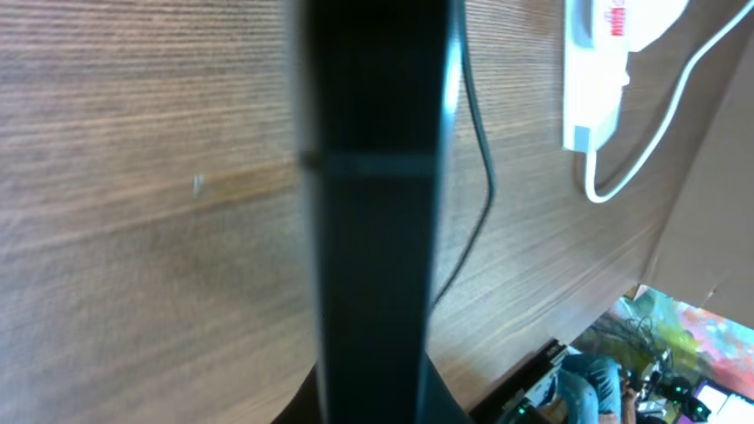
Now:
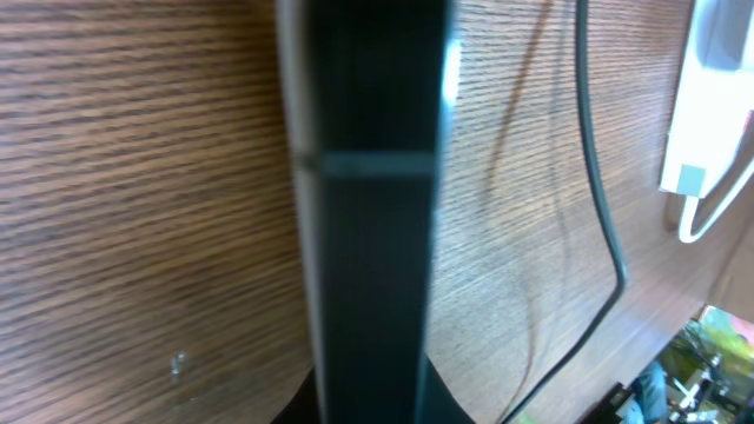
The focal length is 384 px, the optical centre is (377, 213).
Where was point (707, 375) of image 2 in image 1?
[657, 367]
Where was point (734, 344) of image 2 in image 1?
[682, 340]
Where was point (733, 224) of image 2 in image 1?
[651, 204]
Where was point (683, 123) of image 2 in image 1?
[571, 91]
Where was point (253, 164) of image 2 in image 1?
[247, 57]
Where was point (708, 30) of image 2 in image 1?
[574, 18]
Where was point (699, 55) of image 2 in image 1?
[572, 38]
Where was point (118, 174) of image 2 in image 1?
[173, 48]
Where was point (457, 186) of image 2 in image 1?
hidden
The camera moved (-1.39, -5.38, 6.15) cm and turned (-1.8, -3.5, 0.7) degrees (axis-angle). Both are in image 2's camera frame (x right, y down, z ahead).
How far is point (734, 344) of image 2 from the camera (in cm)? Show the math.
In image 1: (682, 340)
Lens distortion: small
Corrected for the turn = (682, 340) rotated by (1.8, 3.5, -0.7) degrees = (720, 329)
Parallax in y = 329 - 344 = -15 px
Pixels from centre = 329 - 213 = 116 px
Depth = (focal length · move down - pixels from centre · move ahead) / parallax = (384 · (-5.38) - 116 · 6.15) / (-15) = (-2065.92 - 713.4) / (-15) = -2779.32 / (-15) = 185.3 cm
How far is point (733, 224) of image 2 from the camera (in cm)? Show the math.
In image 1: (651, 204)
Lens distortion: small
Corrected for the turn = (651, 204) rotated by (1.8, 3.5, -0.7) degrees = (688, 188)
Parallax in x = 688 - 733 = -45 px
Pixels from centre = 688 - 377 = 311 px
Depth = (focal length · move right - pixels from centre · move ahead) / parallax = (384 · (-1.39) - 311 · 6.15) / (-45) = (-533.76 - 1912.65) / (-45) = -2446.41 / (-45) = 54.4 cm
